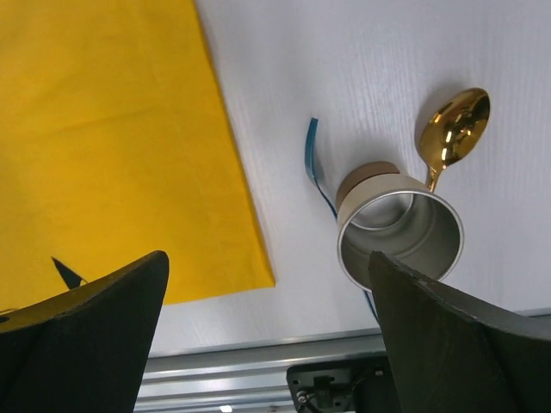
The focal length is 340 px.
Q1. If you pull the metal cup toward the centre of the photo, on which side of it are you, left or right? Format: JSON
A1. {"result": "left"}

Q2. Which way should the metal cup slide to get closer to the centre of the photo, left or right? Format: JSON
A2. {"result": "left"}

